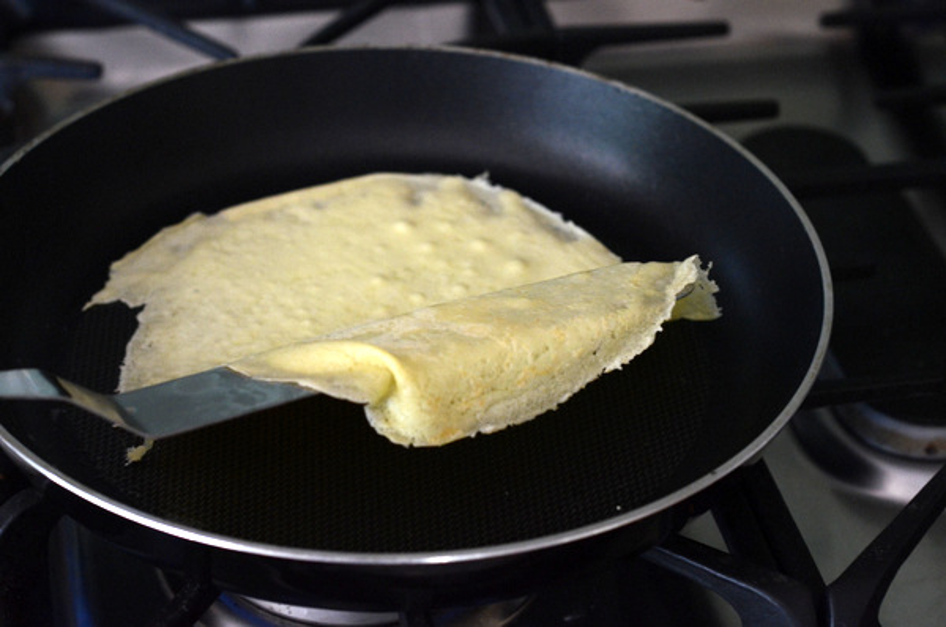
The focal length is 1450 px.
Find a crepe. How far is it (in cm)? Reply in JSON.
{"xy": [396, 301], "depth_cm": 45.9}
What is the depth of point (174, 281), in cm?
46.8
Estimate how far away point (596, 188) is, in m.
0.513
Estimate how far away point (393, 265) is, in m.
0.473
